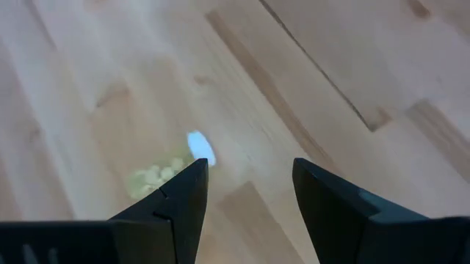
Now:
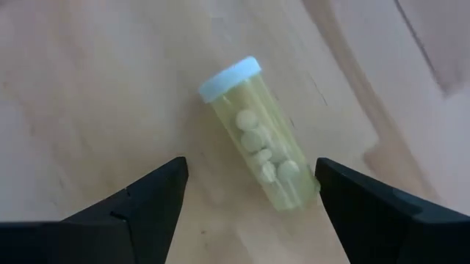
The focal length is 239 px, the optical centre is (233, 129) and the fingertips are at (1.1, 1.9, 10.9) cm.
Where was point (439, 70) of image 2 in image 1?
[365, 115]
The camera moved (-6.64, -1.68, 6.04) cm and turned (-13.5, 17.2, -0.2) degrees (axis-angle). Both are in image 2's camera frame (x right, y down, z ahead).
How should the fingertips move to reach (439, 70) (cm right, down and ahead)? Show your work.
Match in image 1: (365, 115)
Lens distortion: small
Without the rotation = (365, 115) rotated by (13.5, -17.2, 0.2) degrees = (286, 61)
Parallax in x = 286 - 439 = -153 px
Pixels from centre = 286 - 233 = 53 px
Depth = (focal length * move right - pixels from centre * move ahead) / parallax = (239 * (-6.64) - 53 * 6.04) / (-153) = (-1586.96 - 320.12) / (-153) = -1907.08 / (-153) = 12.5 cm
Right of the camera = (x - centre x) * depth / focal length = (439 - 233) * 12.5 / 239 = 10.8 cm
Down from the camera = (y - centre y) * depth / focal length = (70 - 129) * 12.5 / 239 = -3.1 cm
Offset = (right, down, depth) - fingertips = (10.8, -3.1, 12.5) - (1.1, 1.9, 10.9) = (9.7, -5.0, 1.6) cm
Between the fingers? no
